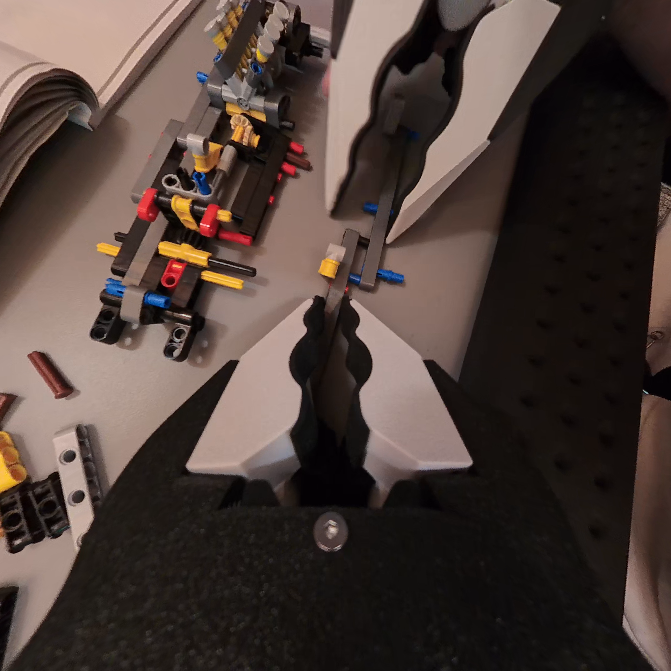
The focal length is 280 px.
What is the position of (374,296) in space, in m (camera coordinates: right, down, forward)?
(0.022, -0.022, 0.160)

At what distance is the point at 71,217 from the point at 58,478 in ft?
0.400

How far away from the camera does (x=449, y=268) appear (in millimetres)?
172

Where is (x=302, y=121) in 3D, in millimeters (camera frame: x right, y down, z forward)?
(-21, -136, 178)

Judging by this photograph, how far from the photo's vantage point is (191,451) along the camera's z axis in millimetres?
67

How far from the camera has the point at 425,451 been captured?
67 millimetres

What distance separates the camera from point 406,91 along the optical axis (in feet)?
0.653

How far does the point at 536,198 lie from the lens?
0.174 meters

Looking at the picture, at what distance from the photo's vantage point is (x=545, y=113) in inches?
7.84

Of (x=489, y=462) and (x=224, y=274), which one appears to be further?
(x=224, y=274)

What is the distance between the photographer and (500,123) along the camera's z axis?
0.120m

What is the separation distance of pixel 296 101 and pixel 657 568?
14.47 inches

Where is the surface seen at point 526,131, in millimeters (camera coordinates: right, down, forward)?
(140, -149, 206)

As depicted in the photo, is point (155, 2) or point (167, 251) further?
point (155, 2)

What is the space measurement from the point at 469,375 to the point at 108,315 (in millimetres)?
175

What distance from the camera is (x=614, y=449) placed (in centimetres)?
14.1

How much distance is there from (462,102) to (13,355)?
0.729ft

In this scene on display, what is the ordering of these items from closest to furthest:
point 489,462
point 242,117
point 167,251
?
point 489,462, point 167,251, point 242,117

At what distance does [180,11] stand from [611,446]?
35.0 cm

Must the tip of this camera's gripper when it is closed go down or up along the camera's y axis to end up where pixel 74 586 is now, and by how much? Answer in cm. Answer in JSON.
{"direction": "down", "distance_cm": 5.6}

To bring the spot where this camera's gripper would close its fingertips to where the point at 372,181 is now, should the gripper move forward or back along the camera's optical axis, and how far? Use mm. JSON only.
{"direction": "forward", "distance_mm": 25}

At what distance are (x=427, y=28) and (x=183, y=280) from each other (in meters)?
0.167

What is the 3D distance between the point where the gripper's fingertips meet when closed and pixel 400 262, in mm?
51

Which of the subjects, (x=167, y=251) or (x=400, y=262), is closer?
(x=167, y=251)

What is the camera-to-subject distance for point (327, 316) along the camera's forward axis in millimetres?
148

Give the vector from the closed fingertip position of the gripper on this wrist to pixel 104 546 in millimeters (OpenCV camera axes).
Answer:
(-42, 53, -102)

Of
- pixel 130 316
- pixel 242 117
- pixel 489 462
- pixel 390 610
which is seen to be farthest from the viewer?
pixel 242 117
